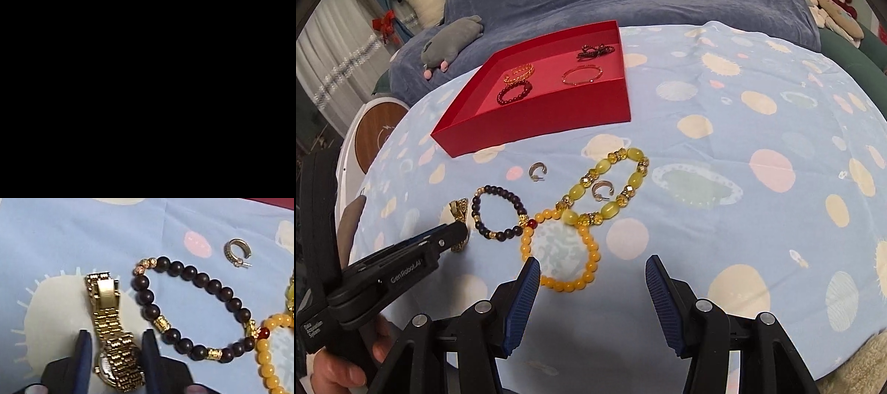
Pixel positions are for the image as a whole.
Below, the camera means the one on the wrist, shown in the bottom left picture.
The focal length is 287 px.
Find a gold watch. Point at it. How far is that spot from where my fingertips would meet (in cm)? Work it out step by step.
Where the fingertips would meet: at (115, 337), depth: about 13.1 cm
Gold watch: at (112, 333), depth: about 12.8 cm
Forward = object depth - fingertip depth = 12.8 - 13.1 = -0.3 cm
Right of the fingertips: about -0.1 cm
Down from the fingertips: about -0.3 cm
Distance = sqrt(forward^2 + right^2 + down^2) = sqrt((-0.3)^2 + (-0.1)^2 + (-0.3)^2) = 0.4 cm
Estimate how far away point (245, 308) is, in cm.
14.5
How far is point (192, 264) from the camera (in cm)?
16.0
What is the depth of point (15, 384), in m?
0.11
